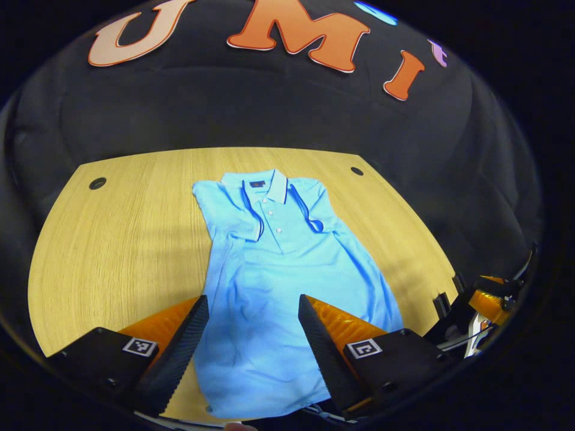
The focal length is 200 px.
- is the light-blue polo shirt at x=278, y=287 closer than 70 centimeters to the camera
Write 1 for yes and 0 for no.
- 1
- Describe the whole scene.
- A light-blue polo shirt is spread out on a light wooden table, with two dark and orange gripper fingers reaching in from the bottom. Behind the table hangs a dark cloth with large letters, mostly orange, along the top.
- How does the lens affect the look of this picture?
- The wide-angle lens bends straight edges into curves and leaves the corners of the picture dark.
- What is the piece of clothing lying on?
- A wooden table
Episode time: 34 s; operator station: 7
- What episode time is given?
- The episode time given is 34 s.
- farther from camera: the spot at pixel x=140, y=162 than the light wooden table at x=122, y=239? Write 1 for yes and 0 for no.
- 1
